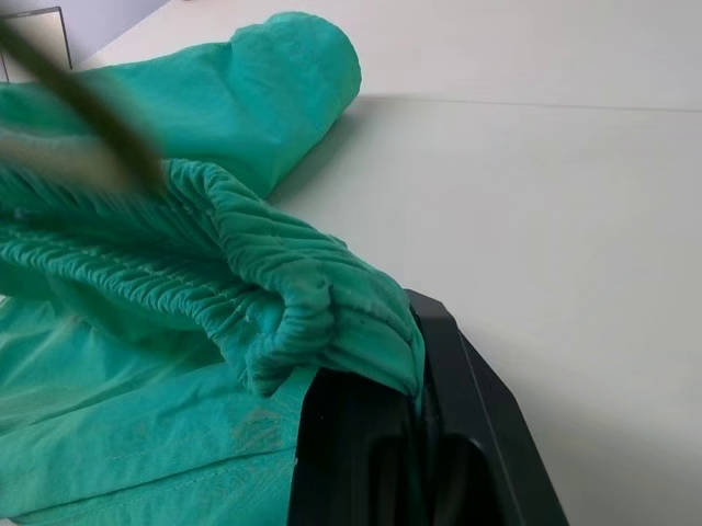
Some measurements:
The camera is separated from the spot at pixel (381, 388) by 0.062 meters.
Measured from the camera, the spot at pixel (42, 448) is 0.144 meters away.
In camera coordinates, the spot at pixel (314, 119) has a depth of 0.247 meters.
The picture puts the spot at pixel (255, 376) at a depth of 0.069 meters.
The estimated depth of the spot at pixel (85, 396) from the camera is 0.155 meters.
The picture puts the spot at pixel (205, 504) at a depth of 0.108 meters.
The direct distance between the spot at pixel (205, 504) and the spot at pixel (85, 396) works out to 0.077 meters.
